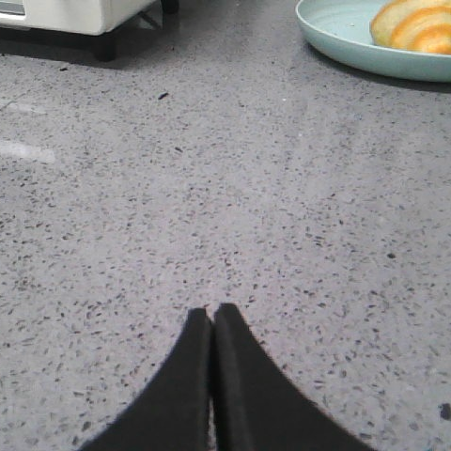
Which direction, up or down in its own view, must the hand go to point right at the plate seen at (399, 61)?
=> Up
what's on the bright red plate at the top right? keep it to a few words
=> plate's pale blue-green, holding bread-like food
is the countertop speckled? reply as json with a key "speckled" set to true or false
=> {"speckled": true}
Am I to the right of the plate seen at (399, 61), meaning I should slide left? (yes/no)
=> No
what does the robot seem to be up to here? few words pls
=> unclear, maybe handling the bread
